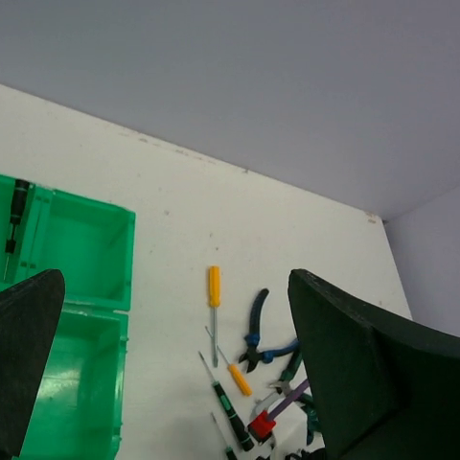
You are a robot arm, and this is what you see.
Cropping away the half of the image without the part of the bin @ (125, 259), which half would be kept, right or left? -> left
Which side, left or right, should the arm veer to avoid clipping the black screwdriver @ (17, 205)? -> right
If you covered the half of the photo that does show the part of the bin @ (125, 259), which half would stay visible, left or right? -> right
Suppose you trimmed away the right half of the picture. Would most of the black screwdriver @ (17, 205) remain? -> yes
